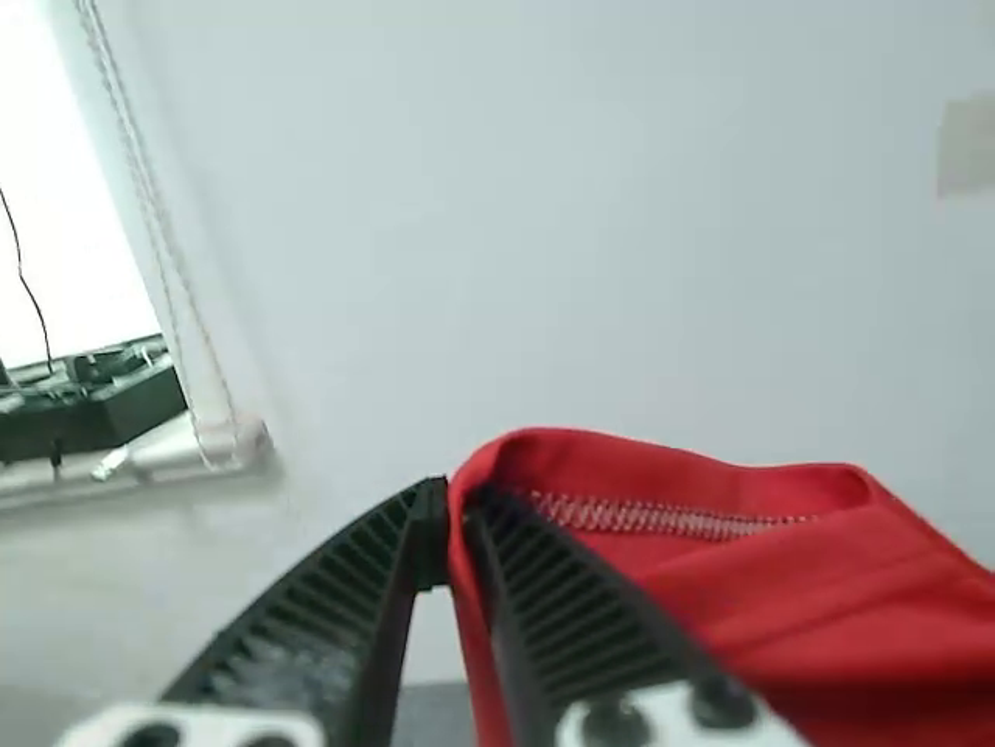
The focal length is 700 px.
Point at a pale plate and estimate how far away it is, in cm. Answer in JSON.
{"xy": [967, 142], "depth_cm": 45.5}
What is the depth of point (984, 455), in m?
0.500
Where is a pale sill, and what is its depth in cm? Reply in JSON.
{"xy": [139, 459], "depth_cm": 61.7}
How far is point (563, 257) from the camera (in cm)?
52.3
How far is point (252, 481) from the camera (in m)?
0.625
